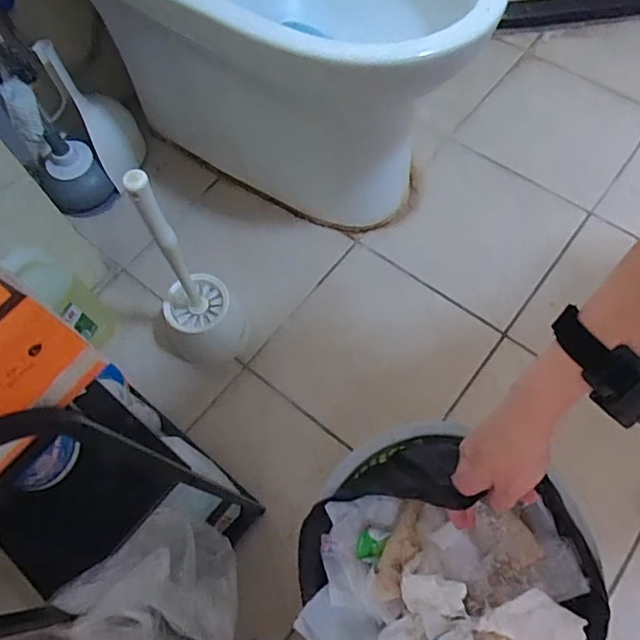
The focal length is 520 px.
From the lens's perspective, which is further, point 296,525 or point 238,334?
point 238,334

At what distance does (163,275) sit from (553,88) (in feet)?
3.003

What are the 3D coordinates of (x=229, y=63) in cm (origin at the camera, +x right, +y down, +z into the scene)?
(-12.4, -35.2, 71.7)

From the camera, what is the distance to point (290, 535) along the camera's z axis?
0.750m

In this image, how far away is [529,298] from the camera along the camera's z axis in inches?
35.03

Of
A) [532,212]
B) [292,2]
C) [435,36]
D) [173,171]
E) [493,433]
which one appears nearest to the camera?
[493,433]

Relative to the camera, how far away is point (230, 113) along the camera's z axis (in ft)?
2.821

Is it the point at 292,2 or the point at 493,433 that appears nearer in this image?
the point at 493,433

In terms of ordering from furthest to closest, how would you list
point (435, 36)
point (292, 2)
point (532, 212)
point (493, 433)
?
point (532, 212)
point (292, 2)
point (435, 36)
point (493, 433)

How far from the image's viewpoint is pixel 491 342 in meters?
0.885

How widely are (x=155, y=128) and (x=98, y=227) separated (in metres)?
0.263

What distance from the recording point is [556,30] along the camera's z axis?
1.148 metres

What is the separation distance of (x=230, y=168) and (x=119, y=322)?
14.55 inches

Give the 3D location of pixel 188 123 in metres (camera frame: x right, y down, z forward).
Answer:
(-0.245, -0.368, 0.975)

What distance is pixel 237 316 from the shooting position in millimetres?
895

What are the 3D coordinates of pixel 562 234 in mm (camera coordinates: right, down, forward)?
(435, -153, 935)

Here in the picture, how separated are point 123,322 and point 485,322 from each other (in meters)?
0.628

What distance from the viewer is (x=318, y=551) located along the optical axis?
517 mm

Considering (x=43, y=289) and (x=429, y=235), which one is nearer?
(x=43, y=289)

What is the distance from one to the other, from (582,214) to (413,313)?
35.6cm

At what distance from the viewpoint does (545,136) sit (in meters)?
1.128

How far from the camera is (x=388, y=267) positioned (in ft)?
3.066

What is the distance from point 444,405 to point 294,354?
0.262 m
